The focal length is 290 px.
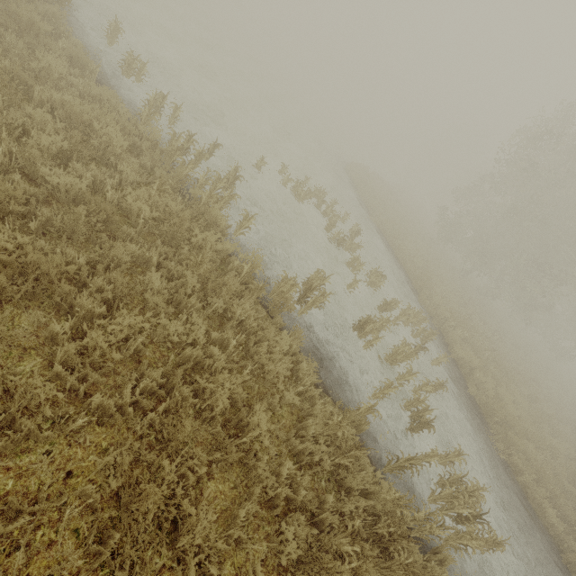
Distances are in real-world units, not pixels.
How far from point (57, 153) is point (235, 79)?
17891mm

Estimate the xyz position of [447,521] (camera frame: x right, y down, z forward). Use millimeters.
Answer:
(3326, 4862, 5996)

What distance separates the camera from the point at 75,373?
2.91 meters

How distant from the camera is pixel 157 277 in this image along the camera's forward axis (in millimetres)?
4441

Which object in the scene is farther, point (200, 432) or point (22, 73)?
point (22, 73)

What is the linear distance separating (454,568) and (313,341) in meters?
4.82

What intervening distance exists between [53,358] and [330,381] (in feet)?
15.5

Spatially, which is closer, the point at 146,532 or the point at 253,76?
the point at 146,532

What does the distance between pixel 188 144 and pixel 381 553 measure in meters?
8.89

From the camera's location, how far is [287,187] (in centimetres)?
1254

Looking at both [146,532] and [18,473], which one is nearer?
[18,473]

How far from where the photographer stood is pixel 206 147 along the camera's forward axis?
937 centimetres

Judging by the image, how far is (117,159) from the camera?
17.5ft

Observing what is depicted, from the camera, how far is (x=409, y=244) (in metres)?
19.0

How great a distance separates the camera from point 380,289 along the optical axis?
12070 mm

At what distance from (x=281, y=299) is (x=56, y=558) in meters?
4.36

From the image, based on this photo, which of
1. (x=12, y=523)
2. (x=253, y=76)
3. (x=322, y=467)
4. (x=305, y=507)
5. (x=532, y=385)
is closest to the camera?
(x=12, y=523)

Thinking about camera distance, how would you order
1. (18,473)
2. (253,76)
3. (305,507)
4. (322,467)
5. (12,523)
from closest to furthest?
1. (12,523)
2. (18,473)
3. (305,507)
4. (322,467)
5. (253,76)

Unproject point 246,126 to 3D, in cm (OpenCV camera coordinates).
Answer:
(-204, -787, 1403)

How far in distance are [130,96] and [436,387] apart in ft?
39.3

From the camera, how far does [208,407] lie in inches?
150

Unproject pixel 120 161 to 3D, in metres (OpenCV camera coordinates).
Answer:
(-3.09, -2.33, 5.30)

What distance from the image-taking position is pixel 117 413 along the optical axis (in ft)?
9.68
